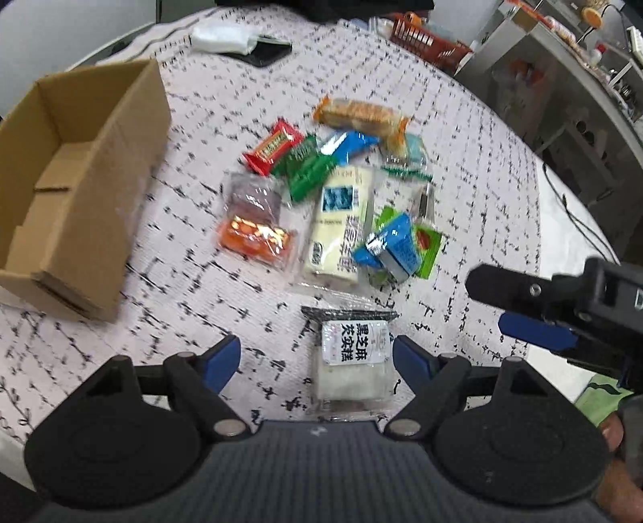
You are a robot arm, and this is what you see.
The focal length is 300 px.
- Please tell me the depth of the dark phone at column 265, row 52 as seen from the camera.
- 12.9 inches.
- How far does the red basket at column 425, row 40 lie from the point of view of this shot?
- 15.8 inches.
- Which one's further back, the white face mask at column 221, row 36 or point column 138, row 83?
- The white face mask at column 221, row 36.
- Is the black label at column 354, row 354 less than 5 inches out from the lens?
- Nope.
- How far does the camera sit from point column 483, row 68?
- 17.8 inches.
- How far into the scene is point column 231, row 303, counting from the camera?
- 8.2 inches.
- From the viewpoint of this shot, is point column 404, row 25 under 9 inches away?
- Nope.
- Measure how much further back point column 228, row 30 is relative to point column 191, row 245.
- 2.8 inches.
